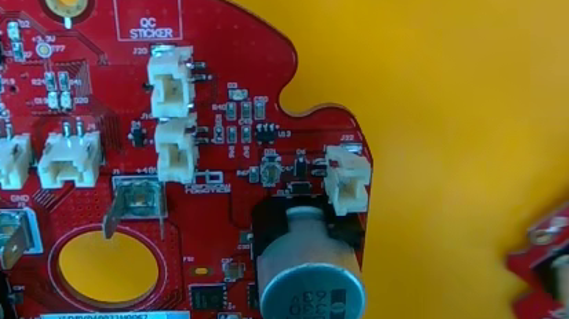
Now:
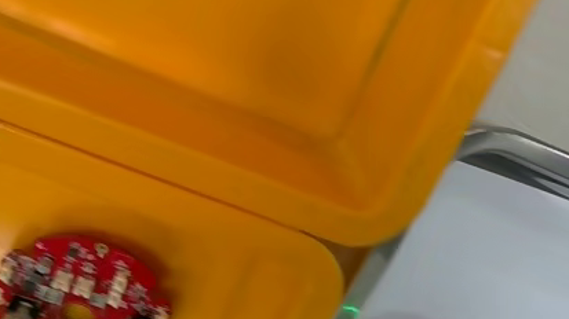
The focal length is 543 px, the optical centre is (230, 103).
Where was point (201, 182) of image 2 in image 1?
out of view
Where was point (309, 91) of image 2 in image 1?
out of view
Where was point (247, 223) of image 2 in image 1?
out of view
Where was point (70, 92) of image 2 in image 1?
out of view
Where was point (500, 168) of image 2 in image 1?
out of view
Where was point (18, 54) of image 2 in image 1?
out of view
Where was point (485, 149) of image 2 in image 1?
out of view
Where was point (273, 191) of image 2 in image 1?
out of view
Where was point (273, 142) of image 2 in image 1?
out of view
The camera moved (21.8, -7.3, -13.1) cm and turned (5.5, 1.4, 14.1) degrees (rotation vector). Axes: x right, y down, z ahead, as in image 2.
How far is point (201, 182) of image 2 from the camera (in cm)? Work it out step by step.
Match in image 1: out of view, so can't triangulate
Depth by eye ~ 20.6 cm
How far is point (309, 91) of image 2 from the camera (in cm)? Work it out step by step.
Match in image 1: out of view, so can't triangulate
Depth by eye ~ 26.5 cm
